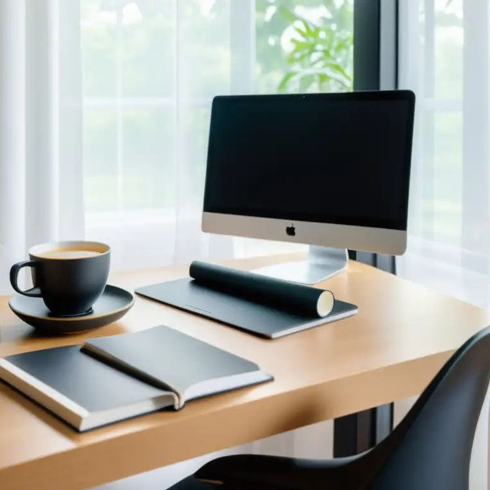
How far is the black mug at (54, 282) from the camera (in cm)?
110.6
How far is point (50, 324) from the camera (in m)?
1.130
